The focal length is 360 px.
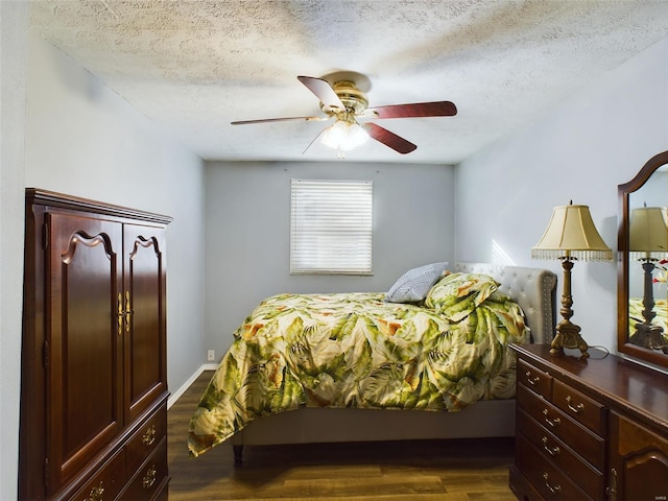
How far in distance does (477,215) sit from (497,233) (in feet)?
1.58

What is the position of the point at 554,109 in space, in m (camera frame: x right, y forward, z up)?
(1.53, 2.51, 0.98)

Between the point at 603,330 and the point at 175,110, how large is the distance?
3.11 meters

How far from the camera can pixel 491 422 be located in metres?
2.38

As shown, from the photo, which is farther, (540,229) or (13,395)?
(540,229)

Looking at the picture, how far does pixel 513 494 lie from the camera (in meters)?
2.03

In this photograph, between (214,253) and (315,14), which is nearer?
(315,14)

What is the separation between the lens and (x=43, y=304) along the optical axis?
1030mm

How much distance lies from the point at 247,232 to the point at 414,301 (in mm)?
2154

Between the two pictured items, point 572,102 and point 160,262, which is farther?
point 572,102

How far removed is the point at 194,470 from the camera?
2252 millimetres

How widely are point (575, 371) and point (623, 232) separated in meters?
0.81

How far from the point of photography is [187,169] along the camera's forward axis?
3.62 m

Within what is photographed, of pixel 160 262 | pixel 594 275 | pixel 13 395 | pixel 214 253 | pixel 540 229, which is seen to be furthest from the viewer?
pixel 214 253

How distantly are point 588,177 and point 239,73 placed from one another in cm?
216

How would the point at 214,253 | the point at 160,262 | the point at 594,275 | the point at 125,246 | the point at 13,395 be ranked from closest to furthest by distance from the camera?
the point at 13,395, the point at 125,246, the point at 160,262, the point at 594,275, the point at 214,253

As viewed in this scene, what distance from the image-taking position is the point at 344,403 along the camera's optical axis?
2.25 m

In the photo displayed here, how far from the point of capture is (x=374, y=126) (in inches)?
91.3

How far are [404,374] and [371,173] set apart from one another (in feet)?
8.70

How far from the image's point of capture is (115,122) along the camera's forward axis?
92.6 inches

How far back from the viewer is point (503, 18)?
1560mm

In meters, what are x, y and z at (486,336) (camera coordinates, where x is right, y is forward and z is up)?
(0.98, 2.32, -0.55)

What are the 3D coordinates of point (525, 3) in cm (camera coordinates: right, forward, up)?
(77, 147, 100)
